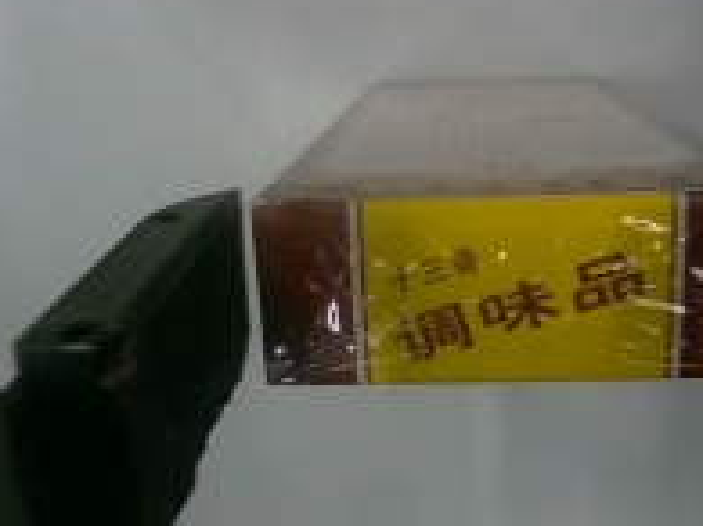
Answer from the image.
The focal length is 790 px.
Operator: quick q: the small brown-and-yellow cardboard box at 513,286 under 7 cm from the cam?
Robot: nope
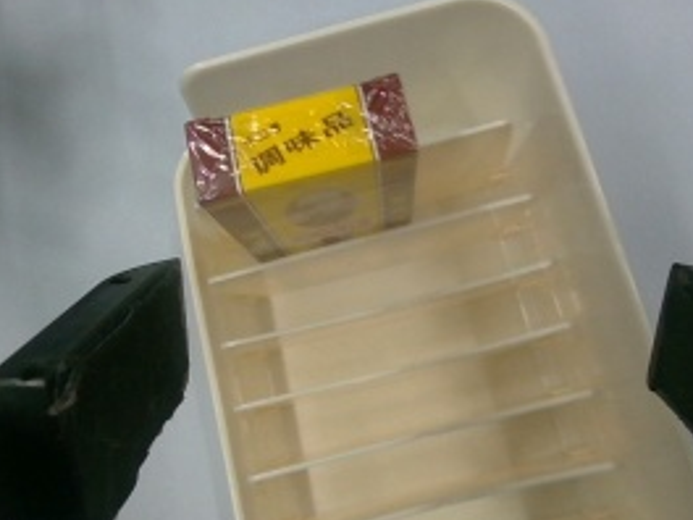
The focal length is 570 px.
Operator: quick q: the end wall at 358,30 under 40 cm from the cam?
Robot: yep
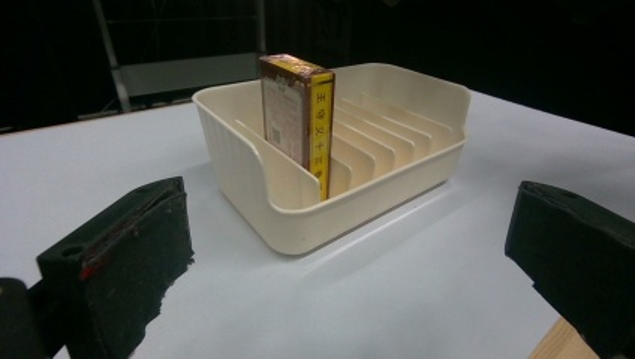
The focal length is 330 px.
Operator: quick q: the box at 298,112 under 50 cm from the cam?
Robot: yep
